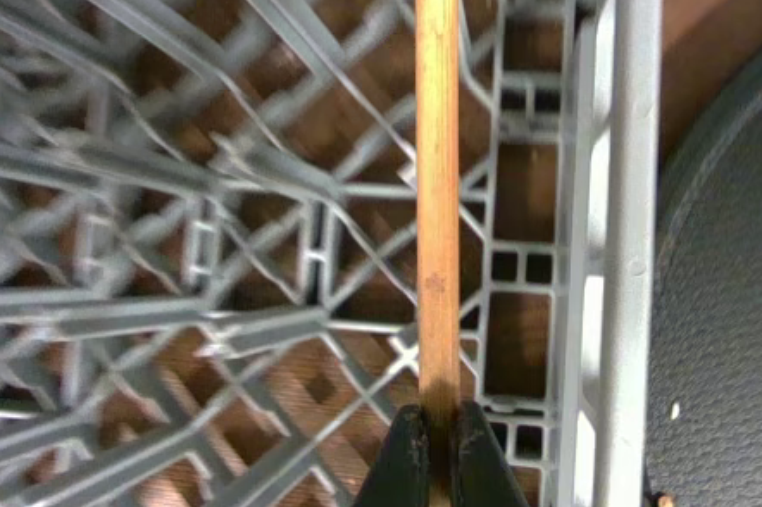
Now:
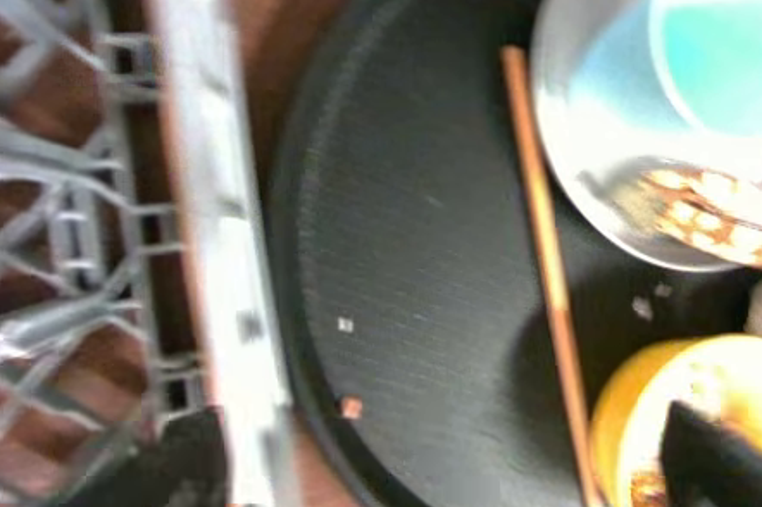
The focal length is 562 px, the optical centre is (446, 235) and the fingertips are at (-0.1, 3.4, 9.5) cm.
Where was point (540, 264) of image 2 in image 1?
out of view
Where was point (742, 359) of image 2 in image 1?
out of view
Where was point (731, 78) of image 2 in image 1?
out of view
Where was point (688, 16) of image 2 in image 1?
out of view
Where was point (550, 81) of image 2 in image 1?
out of view
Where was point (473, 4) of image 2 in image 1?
out of view
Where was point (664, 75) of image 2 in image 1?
out of view
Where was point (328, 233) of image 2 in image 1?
[676, 304]
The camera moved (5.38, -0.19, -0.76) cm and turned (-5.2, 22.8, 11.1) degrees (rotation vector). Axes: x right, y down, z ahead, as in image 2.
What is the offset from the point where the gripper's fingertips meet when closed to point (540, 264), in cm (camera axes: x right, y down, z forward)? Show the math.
In image 1: out of view, so can't triangulate
Estimated depth ≈ 28.3 cm
Right of the camera = (x - centre x) × depth / focal length = (540 - 446) × 28.3 / 562 = 4.7 cm
Down from the camera = (y - centre y) × depth / focal length = (264 - 235) × 28.3 / 562 = 1.5 cm
From the fingertips = (right, down, depth) - fingertips = (4.7, 1.5, 28.3) - (-0.1, 3.4, 9.5) = (4.8, -1.9, 18.8) cm
Between the fingers? no
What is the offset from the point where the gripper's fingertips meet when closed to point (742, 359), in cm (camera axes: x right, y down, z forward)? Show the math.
In image 1: out of view, so can't triangulate
Estimated depth ≈ 27.5 cm
Right of the camera = (x - centre x) × depth / focal length = (742 - 446) × 27.5 / 562 = 14.5 cm
Down from the camera = (y - centre y) × depth / focal length = (359 - 235) × 27.5 / 562 = 6.1 cm
From the fingertips = (right, down, depth) - fingertips = (14.5, 6.1, 27.5) - (-0.1, 3.4, 9.5) = (14.6, 2.7, 18.0) cm
Between the fingers? no
